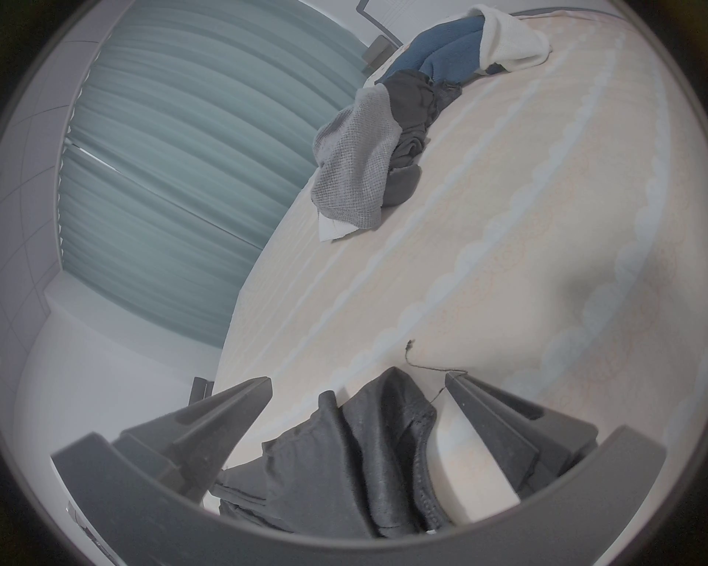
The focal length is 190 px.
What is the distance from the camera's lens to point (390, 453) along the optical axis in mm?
84

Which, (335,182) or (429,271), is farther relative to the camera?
(335,182)

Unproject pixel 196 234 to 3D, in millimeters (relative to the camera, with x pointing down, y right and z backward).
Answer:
(-400, -1286, -1261)

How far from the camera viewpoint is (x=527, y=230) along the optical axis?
3.48 inches

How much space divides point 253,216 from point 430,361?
1555 mm

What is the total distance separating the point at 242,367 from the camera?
43.5cm

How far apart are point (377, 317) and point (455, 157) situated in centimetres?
17.9

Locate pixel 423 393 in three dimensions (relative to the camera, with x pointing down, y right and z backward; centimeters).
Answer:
(6.7, 4.2, -10.2)

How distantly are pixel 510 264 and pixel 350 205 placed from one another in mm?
153

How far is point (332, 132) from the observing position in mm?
226

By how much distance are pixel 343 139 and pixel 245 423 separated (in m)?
0.237

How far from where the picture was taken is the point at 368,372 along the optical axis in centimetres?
14.0

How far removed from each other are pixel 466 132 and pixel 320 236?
23.6cm

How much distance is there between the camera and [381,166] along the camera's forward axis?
0.176m

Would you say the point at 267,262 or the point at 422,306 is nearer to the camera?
the point at 422,306

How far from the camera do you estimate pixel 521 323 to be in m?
0.077

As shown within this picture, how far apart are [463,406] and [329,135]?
32.5 centimetres

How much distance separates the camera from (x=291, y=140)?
41.61 inches

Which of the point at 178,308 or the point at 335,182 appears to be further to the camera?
the point at 178,308

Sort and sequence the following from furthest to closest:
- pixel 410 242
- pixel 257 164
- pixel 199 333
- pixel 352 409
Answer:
1. pixel 199 333
2. pixel 257 164
3. pixel 410 242
4. pixel 352 409

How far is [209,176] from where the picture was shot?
103.6 centimetres

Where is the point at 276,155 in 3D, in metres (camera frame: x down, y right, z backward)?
(-0.866, -0.526, -1.092)

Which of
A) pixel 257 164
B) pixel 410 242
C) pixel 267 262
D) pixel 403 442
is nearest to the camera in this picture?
pixel 403 442
